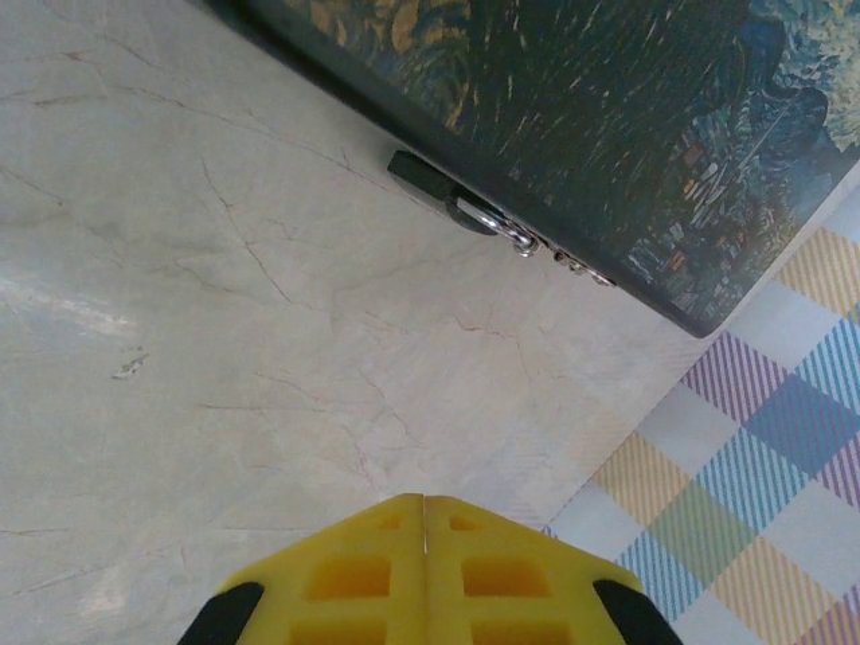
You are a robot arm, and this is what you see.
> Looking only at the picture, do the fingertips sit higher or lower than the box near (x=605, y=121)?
Lower.
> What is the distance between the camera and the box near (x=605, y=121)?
Approximately 8.8 cm.
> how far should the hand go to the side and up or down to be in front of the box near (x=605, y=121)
3.0 cm to the right, 6.4 cm up.
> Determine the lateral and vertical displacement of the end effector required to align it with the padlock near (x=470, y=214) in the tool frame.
1.3 cm to the right, 3.4 cm up.
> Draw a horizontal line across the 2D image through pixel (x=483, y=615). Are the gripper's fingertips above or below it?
Above.
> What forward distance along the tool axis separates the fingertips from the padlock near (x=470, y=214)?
Approximately 8.1 cm.
